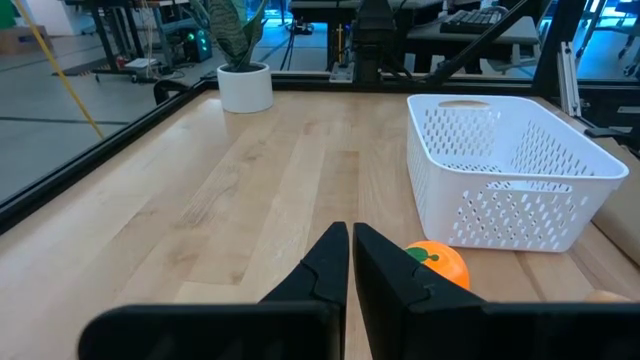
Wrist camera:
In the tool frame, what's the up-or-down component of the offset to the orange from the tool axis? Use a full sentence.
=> In the gripper frame, the vertical correction needed to align with the orange is 7.1 cm down.
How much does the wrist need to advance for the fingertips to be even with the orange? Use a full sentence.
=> The axial distance from the jaws to the orange is 10.4 cm.
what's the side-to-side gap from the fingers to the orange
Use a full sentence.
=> I need to move sideways to line up with the orange, and the move is 6.8 cm right.
